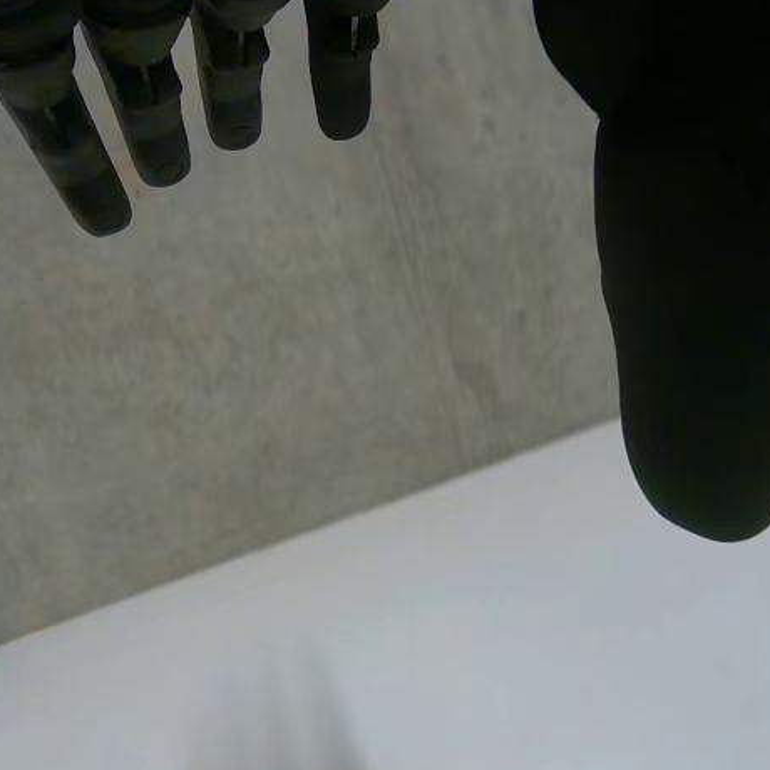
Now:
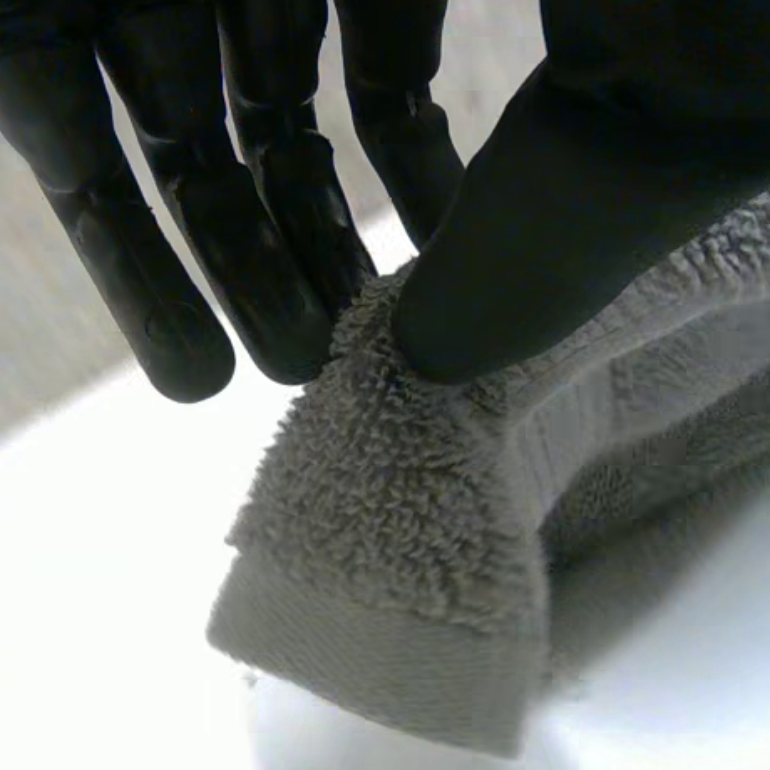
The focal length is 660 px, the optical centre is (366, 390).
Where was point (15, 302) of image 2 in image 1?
[133, 482]
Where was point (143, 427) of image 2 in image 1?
[224, 656]
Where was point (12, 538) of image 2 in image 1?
[58, 762]
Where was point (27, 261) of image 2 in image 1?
[155, 446]
